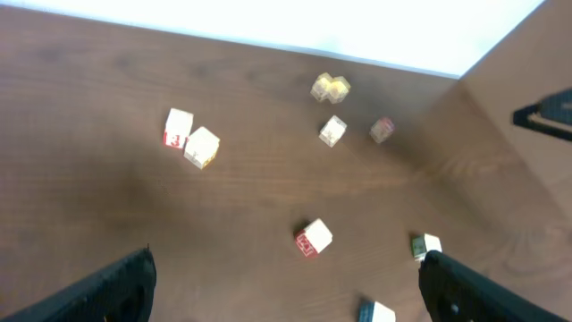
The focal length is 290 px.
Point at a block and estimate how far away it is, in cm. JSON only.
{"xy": [201, 148], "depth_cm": 36.6}
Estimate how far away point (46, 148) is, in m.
0.317
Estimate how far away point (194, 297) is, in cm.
29.9
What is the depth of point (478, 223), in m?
0.576
